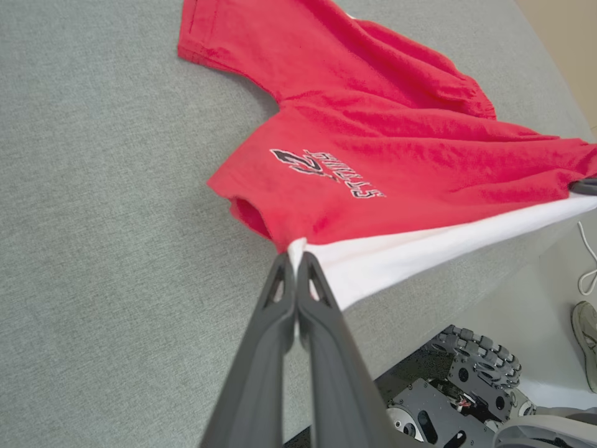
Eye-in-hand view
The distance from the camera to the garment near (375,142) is 26.8 cm.
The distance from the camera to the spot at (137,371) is 19.1 cm.
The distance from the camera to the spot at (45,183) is 19.8 cm.
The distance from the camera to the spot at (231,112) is 26.3 cm.
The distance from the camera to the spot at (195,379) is 20.2 cm.
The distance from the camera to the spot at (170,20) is 27.6 cm.
